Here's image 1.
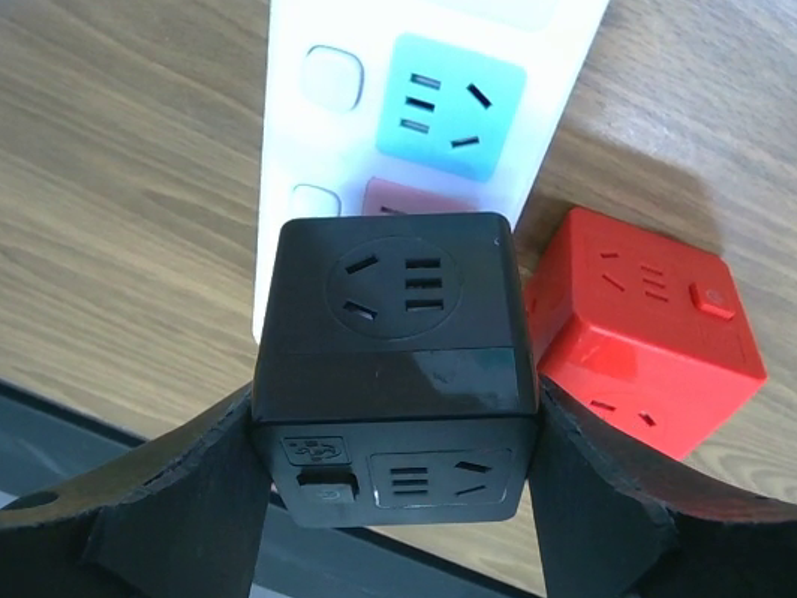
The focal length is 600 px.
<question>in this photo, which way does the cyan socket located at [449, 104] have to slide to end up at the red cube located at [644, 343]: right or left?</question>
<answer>right</answer>
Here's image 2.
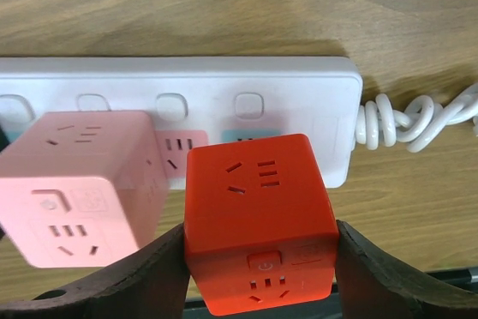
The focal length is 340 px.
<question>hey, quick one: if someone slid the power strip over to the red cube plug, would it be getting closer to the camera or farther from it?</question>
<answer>closer</answer>
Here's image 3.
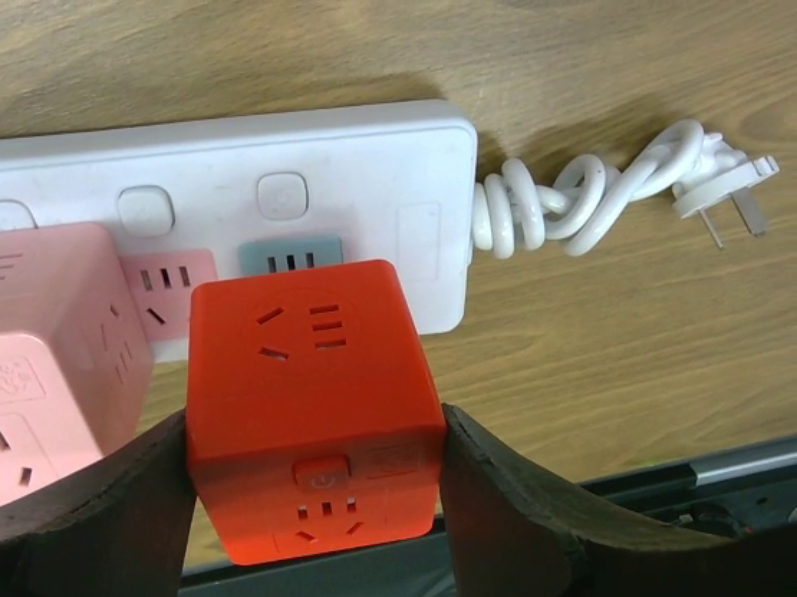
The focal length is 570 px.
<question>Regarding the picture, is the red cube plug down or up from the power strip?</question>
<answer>down</answer>
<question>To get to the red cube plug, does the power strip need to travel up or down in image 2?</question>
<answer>down</answer>
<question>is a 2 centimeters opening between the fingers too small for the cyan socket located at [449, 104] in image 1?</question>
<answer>yes</answer>
